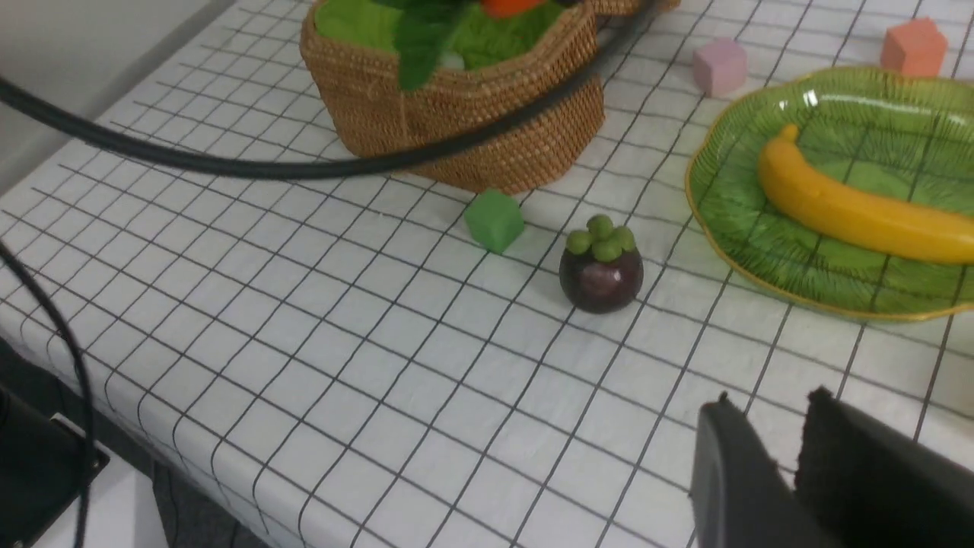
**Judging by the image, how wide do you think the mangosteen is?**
6.0 cm.

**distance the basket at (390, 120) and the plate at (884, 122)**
42.1 cm.

